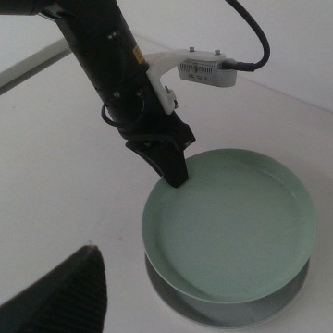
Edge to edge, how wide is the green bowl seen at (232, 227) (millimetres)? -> 186 mm
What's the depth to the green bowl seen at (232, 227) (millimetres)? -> 466 mm
